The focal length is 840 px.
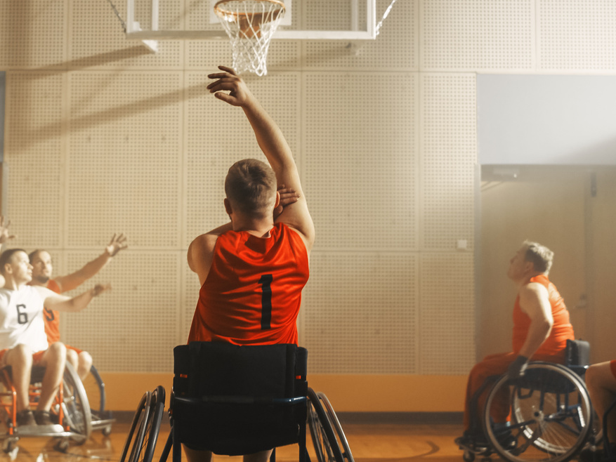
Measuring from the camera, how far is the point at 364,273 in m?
5.85

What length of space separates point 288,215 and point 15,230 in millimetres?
3782

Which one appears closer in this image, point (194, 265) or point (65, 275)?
point (194, 265)

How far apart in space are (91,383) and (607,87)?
411 centimetres

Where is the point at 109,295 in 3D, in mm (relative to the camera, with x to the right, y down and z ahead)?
(-1368, 441, 5736)

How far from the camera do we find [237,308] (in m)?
2.34

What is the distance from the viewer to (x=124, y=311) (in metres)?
5.73

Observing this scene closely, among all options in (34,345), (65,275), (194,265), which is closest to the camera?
(194,265)

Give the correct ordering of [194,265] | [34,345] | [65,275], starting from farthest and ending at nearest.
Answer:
[65,275] → [34,345] → [194,265]

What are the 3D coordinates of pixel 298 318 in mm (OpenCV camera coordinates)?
(-71, 629, 6079)

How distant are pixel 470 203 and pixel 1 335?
127 inches

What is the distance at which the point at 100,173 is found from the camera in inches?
228

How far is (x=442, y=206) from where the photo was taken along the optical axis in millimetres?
5892

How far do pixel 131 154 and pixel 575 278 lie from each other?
131 inches

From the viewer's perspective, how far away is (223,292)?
2329mm

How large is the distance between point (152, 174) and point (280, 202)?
11.5 feet

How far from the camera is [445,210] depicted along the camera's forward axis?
5.89 m

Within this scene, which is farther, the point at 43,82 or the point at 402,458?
the point at 43,82

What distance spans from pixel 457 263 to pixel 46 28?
331 centimetres

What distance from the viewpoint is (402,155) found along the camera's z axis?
589cm

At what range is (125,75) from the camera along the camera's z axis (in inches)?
230

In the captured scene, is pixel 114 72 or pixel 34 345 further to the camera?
pixel 114 72

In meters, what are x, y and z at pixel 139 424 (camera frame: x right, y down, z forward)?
(-0.49, 0.56, 2.41)
